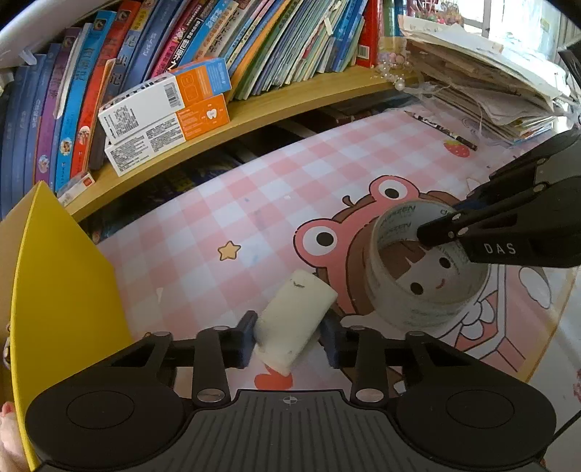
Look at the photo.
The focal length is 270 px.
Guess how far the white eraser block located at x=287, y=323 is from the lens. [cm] About 13.1cm.
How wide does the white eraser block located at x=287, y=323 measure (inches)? Around 1.1in across.
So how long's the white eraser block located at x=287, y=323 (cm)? Looks like 5.4cm.
